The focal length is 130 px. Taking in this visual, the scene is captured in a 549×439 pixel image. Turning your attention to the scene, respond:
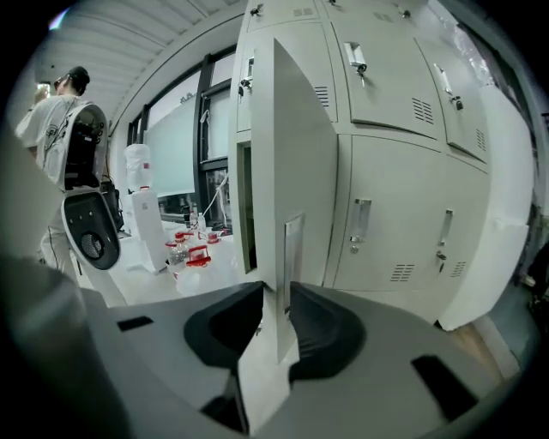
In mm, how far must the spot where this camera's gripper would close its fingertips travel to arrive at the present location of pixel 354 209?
269

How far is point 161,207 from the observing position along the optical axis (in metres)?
1.82

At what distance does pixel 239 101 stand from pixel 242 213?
1.084 feet

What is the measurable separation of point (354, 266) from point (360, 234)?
3.55 inches

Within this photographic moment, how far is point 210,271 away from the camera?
1.917 feet

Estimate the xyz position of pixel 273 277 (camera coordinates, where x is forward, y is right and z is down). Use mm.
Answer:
(102, -3, 49)

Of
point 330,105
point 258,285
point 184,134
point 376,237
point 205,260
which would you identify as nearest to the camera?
point 258,285

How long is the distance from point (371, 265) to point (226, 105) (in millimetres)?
1652

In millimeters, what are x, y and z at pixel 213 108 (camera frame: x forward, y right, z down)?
(1062, -692, -1195)

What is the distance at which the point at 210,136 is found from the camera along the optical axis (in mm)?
1160

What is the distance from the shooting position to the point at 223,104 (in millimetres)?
1022

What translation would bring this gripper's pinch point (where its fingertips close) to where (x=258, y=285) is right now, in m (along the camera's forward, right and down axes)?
(-0.007, -0.008, 0.002)

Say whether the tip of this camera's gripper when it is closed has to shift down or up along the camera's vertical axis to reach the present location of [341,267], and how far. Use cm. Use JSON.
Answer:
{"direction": "down", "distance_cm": 7.8}

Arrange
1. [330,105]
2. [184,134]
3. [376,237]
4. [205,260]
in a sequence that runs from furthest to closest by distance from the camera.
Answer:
[184,134] → [205,260] → [376,237] → [330,105]

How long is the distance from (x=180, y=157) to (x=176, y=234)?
1157 mm

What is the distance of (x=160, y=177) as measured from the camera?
5.132ft

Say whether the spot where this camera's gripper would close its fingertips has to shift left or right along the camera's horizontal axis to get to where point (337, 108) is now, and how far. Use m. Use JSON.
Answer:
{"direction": "right", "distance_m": 0.146}

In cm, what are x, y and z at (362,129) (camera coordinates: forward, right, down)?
(22.6, 19.2, -20.3)

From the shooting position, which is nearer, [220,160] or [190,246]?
[190,246]

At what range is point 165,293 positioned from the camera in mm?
832

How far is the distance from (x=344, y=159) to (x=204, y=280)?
2.404 ft

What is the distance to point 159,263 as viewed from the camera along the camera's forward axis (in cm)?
109.1

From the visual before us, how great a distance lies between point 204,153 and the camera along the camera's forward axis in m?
1.19

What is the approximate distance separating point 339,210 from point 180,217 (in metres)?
1.99

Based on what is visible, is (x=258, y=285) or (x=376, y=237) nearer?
(x=258, y=285)

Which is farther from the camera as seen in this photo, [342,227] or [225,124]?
[225,124]

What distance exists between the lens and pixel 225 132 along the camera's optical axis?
1103 millimetres
